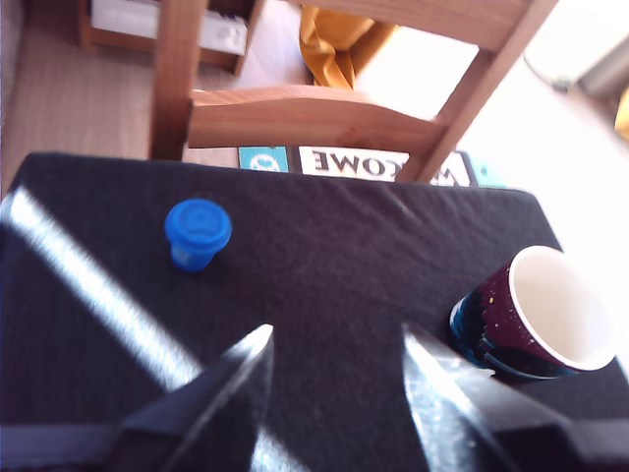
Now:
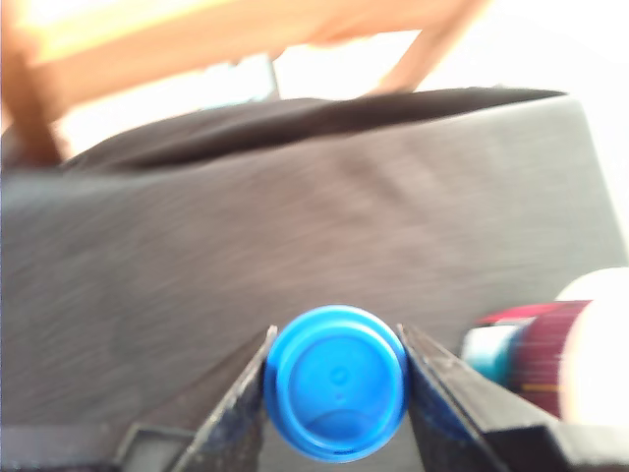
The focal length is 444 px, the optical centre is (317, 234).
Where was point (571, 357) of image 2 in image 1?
[507, 282]
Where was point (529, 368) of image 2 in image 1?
[482, 300]
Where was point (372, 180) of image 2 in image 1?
[379, 197]
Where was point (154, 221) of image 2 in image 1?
[242, 186]
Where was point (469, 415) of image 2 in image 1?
on the gripper
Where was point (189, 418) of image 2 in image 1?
on the gripper
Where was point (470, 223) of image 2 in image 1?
[449, 240]
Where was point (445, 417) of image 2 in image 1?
on the gripper
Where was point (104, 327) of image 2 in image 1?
hidden
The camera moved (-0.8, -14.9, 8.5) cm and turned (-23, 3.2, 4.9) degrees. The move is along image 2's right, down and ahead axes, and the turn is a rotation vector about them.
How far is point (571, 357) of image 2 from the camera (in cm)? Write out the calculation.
Same point in image 1: (507, 282)
Lens distortion: small
Corrected for the turn = (507, 282) rotated by (23, -3.2, -4.9) degrees = (482, 85)
Parallax in y = 85 − 357 = -272 px
Pixels from centre = 85 − 234 = -149 px
Depth = (focal length × move down − pixels from centre × move ahead) / parallax = (444 × (-14.9) − (-149) × 8.5) / (-272) = (-6615.6 − (-1266.5)) / (-272) = -5349.1 / (-272) = 19.7 cm
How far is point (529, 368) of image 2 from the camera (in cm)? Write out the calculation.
Same point in image 1: (482, 300)
Lens distortion: small
Corrected for the turn = (482, 300) rotated by (23, -3.2, -4.9) degrees = (456, 106)
Parallax in y = 106 − 368 = -262 px
Pixels from centre = 106 − 234 = -128 px
Depth = (focal length × move down − pixels from centre × move ahead) / parallax = (444 × (-14.9) − (-128) × 8.5) / (-262) = (-6615.6 − (-1088)) / (-262) = -5527.6 / (-262) = 21.1 cm
